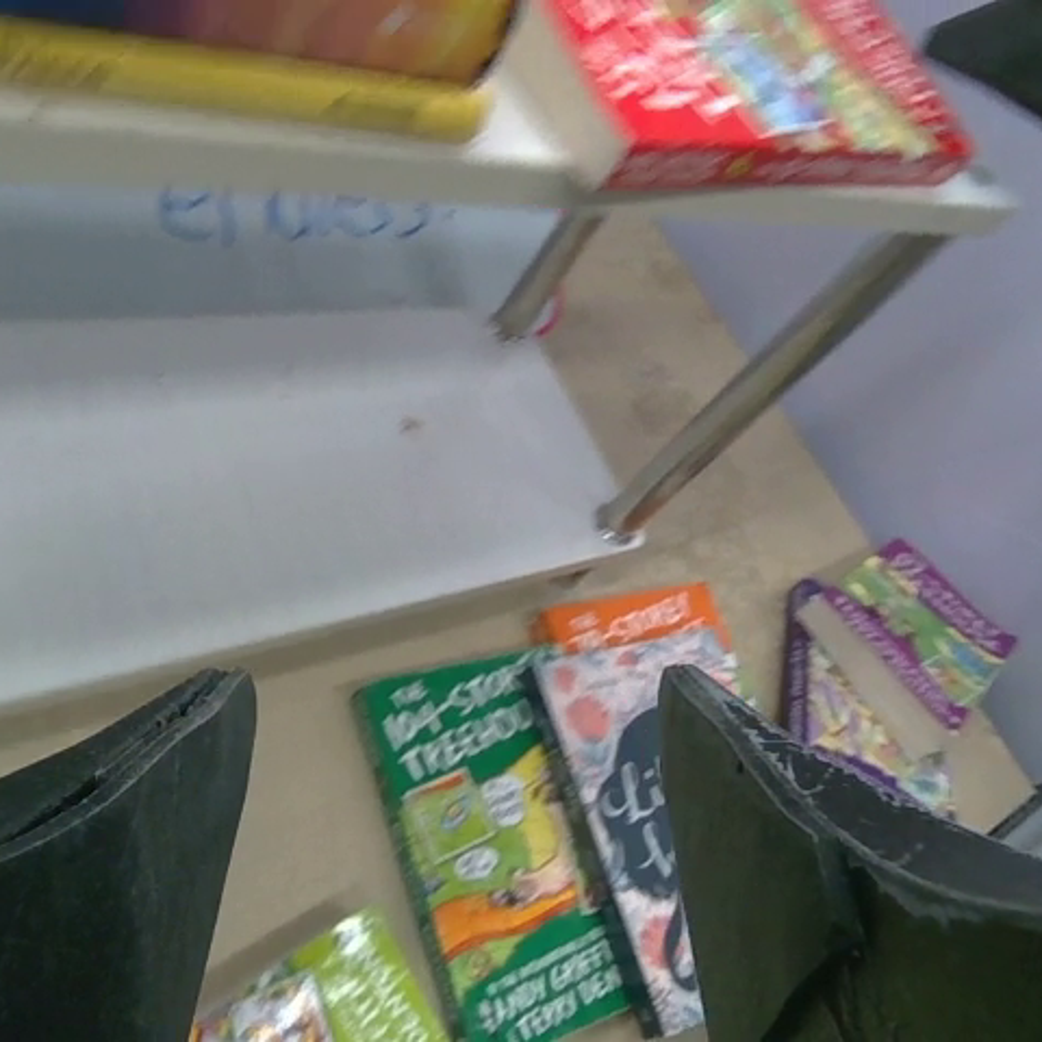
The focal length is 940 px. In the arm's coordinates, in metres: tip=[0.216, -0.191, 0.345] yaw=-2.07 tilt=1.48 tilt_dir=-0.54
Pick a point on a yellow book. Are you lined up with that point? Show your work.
Yellow book: at (18, 53)
Where the gripper would land, going straight down: (155, 990)
Error right in the image ≈ -0.090 m
Error up in the image ≈ 0.086 m
Image right, in the arm's axes = (cos(yaw), sin(yaw)) = (cos(-2.07), sin(-2.07)) = (-0.479, -0.878)
Image up, in the arm's axes = (-sin(yaw), cos(yaw)) = (0.878, -0.479)
Move = error right × image right + error up × image up = -0.090 × (-0.479, -0.878) + 0.086 × (0.878, -0.479) = (0.119, 0.038) m
Target = tip + move = (0.216, -0.191) + (0.119, 0.038) = (0.335, -0.153) m
Distance to move = √(0.119² + 0.038²) = 0.125 m
Lined up (within 0.02 m)? 0.125 ≥ 0.02, so no
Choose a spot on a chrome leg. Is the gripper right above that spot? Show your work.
Chrome leg: at (888, 261)
Where the gripper would land, going straight down: (155, 990)
Error right in the image ≈ 0.209 m
Error up in the image ≈ 0.263 m
Image right, in the arm's axes = (cos(yaw), sin(yaw)) = (cos(-2.07), sin(-2.07)) = (-0.479, -0.878)
Image up, in the arm's axes = (-sin(yaw), cos(yaw)) = (0.878, -0.479)
Move = error right × image right + error up × image up = 0.209 × (-0.479, -0.878) + 0.263 × (0.878, -0.479) = (0.131, -0.309) m
Target = tip + move = (0.216, -0.191) + (0.131, -0.309) = (0.347, -0.500) m
Distance to move = √(0.131² + (-0.309)²) = 0.336 m
Lined up (within 0.02 m)? 0.336 ≥ 0.02, so no
